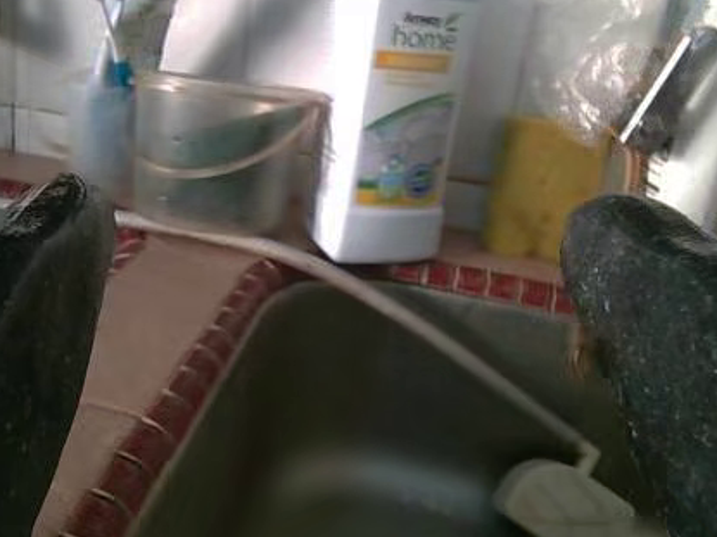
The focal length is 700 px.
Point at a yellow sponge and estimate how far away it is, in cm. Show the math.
Location: (550, 175)
Endpoints: (530, 254), (560, 130)
Span in pixels = √((560 - 530)² + (254 - 130)²) = 128 px
Real span ≈ 8.3 cm
Depth = focal length · real span / span in pixels = 700 · 8.3 / 128 = 45.4 cm
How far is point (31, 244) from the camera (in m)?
0.073
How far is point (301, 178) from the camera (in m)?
0.429
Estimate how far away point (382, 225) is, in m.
0.409
